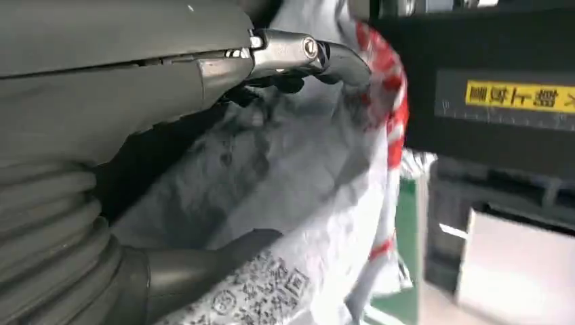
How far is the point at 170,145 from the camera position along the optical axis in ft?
0.618

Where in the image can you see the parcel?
[298, 170]

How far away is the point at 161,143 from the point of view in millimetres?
184
